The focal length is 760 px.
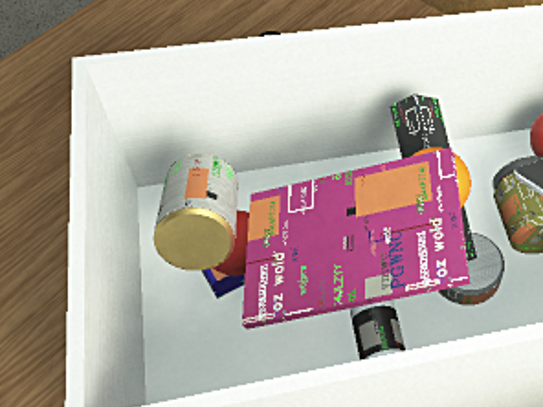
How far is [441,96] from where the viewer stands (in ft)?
3.064

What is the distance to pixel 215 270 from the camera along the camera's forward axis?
893mm

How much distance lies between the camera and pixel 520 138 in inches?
39.46

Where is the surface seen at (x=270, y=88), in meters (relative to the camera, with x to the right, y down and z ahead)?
(0.002, -0.132, 0.893)

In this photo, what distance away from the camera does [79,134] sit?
2.578 ft

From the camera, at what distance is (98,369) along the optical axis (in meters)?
0.690

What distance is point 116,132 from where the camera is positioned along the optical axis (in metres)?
0.928

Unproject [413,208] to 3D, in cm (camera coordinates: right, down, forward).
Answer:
(13.8, 0.5, 73.0)

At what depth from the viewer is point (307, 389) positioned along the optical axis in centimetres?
61.9

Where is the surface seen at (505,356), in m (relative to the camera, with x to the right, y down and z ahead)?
(0.201, 0.134, 0.635)

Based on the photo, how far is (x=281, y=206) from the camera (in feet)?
2.635

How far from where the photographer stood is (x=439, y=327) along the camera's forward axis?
2.826 ft

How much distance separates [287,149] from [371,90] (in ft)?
0.460
